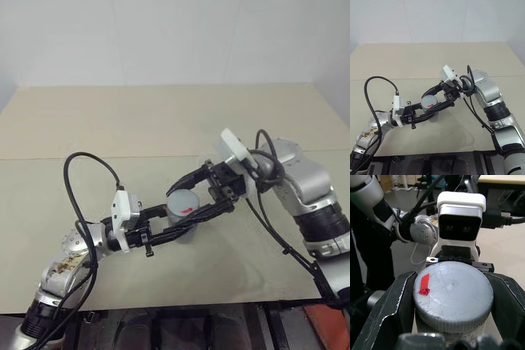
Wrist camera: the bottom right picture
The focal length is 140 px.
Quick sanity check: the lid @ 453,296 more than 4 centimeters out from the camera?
yes

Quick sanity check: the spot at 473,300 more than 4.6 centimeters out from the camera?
yes

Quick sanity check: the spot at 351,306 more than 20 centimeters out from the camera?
yes

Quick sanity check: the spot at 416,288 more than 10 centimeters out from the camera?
no

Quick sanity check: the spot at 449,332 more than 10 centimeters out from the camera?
no

